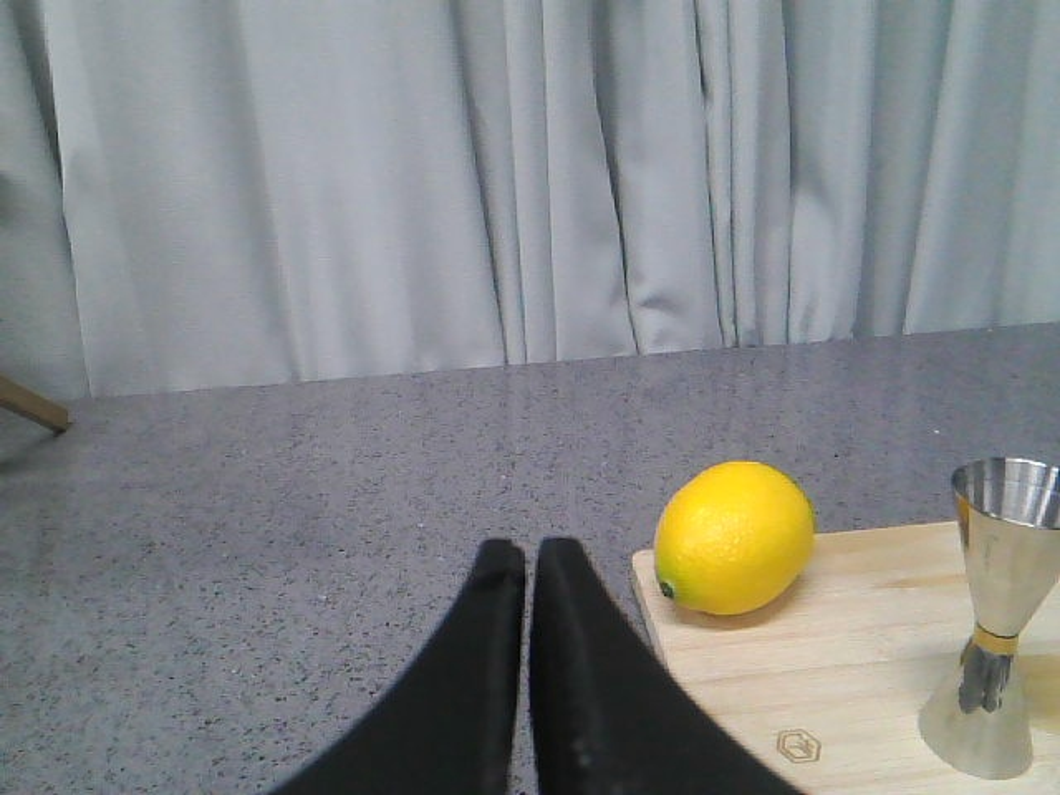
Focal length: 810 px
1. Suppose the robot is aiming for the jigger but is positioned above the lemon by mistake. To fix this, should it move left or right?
right
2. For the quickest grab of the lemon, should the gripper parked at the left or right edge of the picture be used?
right
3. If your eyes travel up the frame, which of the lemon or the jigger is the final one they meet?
the lemon
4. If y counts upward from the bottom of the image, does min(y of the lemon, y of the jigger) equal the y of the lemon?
no
